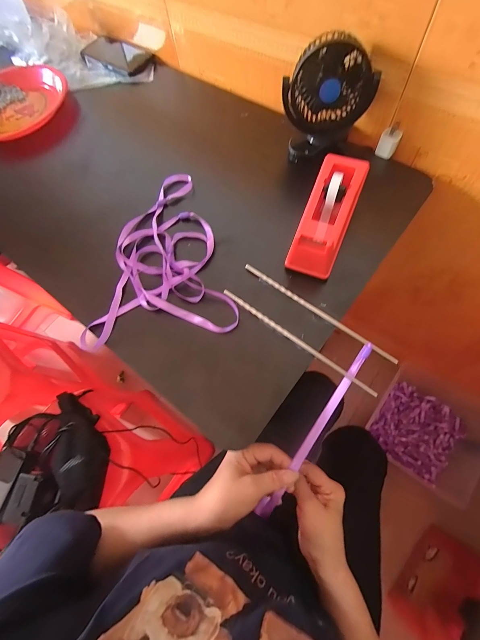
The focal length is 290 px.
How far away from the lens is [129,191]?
510 millimetres

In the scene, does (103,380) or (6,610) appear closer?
(6,610)

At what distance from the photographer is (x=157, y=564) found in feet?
0.910

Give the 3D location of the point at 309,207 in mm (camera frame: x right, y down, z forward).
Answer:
(90, -145, 380)

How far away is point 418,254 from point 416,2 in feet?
1.306

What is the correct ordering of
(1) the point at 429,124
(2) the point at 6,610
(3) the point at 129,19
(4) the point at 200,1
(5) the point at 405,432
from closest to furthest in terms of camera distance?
1. (2) the point at 6,610
2. (1) the point at 429,124
3. (4) the point at 200,1
4. (3) the point at 129,19
5. (5) the point at 405,432

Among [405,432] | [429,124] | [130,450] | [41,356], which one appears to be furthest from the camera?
[41,356]

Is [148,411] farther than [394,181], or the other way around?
[148,411]

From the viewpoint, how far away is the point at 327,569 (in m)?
0.340

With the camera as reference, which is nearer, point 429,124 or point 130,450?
point 429,124

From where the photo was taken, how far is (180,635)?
0.224 meters

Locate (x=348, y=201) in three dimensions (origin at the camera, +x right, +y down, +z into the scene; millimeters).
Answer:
(135, -149, 367)

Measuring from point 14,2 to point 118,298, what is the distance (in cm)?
83.3

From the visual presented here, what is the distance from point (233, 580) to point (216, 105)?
73.1 centimetres

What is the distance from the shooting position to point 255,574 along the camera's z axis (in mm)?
305

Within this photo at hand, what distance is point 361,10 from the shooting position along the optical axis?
1.233 feet

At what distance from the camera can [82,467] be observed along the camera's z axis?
568mm

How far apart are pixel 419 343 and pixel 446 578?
57.7cm

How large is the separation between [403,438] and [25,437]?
1.038 metres

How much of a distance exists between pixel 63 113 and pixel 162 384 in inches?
25.12

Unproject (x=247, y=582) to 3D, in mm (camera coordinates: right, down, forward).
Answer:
(8, 260, 291)

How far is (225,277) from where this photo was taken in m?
0.441

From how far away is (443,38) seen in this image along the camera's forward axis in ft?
1.158
